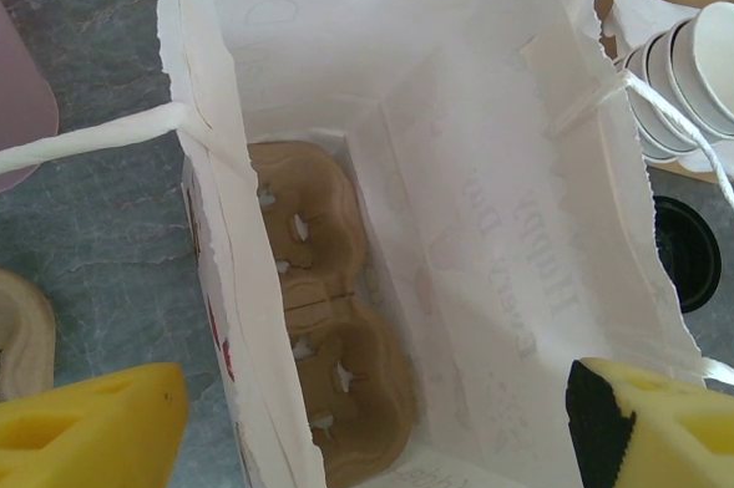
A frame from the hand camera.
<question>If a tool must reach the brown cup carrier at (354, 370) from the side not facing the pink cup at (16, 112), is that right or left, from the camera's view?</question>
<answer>right</answer>
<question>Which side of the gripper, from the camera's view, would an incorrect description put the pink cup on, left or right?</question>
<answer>right</answer>
